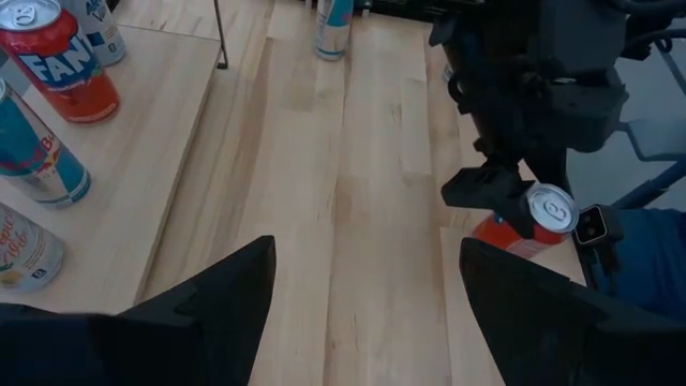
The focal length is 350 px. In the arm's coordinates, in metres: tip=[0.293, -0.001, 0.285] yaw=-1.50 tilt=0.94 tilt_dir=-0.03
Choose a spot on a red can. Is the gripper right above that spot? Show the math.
Red can: pixel (44, 41)
Where the gripper would land: (318, 372)
Error right in the picture: about -0.268 m
Error up in the picture: about 0.242 m
Picture right, in the arm's axes = (cos(yaw), sin(yaw)) = (cos(-1.50), sin(-1.50)) = (0.071, -0.997)
Picture up, in the arm's axes = (-sin(yaw), cos(yaw)) = (0.997, 0.071)
Move = error right * picture right + error up * picture up = -0.268 * (0.071, -0.997) + 0.242 * (0.997, 0.071) = (0.222, 0.284) m
New position = tip + move = (0.293, -0.001) + (0.222, 0.284) = (0.515, 0.283) m
Length of the move = sqrt(0.222^2 + 0.284^2) = 0.360 m
Lined up (within 0.02 m)? 0.360 >= 0.02, so no
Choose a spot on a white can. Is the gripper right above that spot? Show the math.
White can: pixel (32, 250)
Where the gripper would land: (318, 372)
Error right in the picture: about -0.245 m
Error up in the picture: about 0.075 m
Picture right, in the arm's axes = (cos(yaw), sin(yaw)) = (cos(-1.50), sin(-1.50)) = (0.071, -0.997)
Picture up, in the arm's axes = (-sin(yaw), cos(yaw)) = (0.997, 0.071)
Move = error right * picture right + error up * picture up = -0.245 * (0.071, -0.997) + 0.075 * (0.997, 0.071) = (0.057, 0.250) m
New position = tip + move = (0.293, -0.001) + (0.057, 0.250) = (0.350, 0.249) m
Length of the move = sqrt(0.057^2 + 0.250^2) = 0.256 m
Lined up (within 0.02 m)? 0.256 >= 0.02, so no
